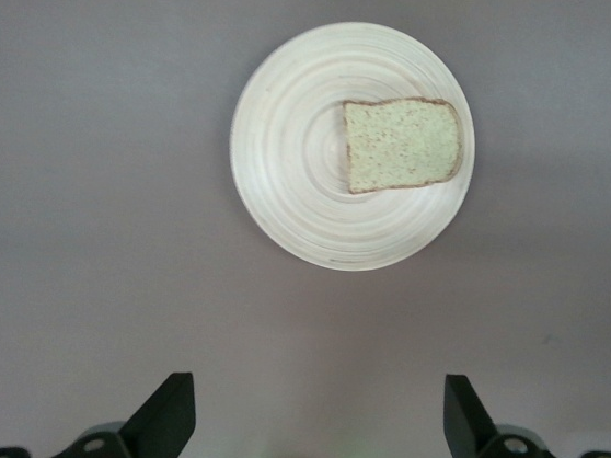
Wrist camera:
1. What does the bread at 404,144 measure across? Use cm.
About 13.9 centimeters.
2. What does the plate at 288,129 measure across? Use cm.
About 29.9 centimeters.
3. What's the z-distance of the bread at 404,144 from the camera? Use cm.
About 52.6 centimeters.
